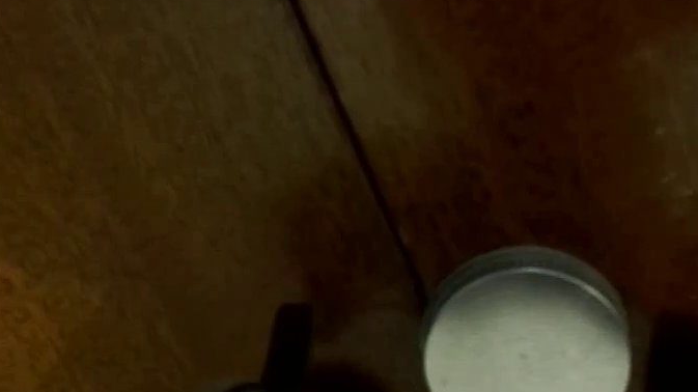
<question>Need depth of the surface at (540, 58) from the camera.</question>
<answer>Roughly 6 inches.</answer>
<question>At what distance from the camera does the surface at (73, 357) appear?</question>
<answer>Roughly 7 inches.</answer>
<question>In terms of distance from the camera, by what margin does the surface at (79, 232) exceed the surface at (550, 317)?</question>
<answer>Roughly 1 inch.</answer>
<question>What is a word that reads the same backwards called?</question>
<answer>A word that reads the same backwards is called a palindrome.</answer>
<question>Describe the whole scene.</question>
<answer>A dimly lit brown wooden surface fills the view, with a dark seam running diagonally across it. A round, pale metallic lid sits at the lower right, and dark shapes that look like gripper parts show at the bottom edge.</answer>
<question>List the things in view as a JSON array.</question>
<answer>["round silvery lid", "brown wooden surface", "dark gripper finger"]</answer>
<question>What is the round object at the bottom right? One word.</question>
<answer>Lid</answer>
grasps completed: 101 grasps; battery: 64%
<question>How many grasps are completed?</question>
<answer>101 grasps have been completed.</answer>
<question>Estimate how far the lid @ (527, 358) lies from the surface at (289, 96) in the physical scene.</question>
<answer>Roughly 3 inches.</answer>
